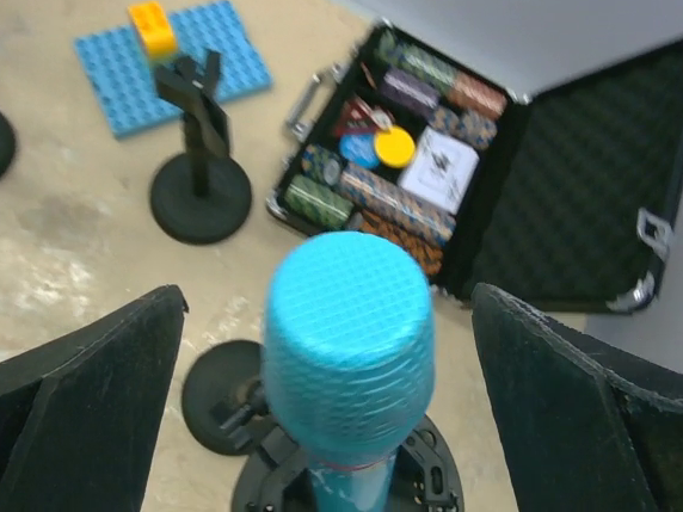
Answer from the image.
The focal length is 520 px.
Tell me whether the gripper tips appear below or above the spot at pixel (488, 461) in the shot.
In the shot, the gripper tips are above the spot at pixel (488, 461).
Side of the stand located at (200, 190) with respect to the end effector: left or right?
The answer is left.
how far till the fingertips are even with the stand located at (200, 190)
Something like 322 millimeters.
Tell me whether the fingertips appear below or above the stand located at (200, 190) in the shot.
The fingertips appear below the stand located at (200, 190) in the shot.
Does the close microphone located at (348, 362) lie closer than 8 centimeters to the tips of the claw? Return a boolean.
True
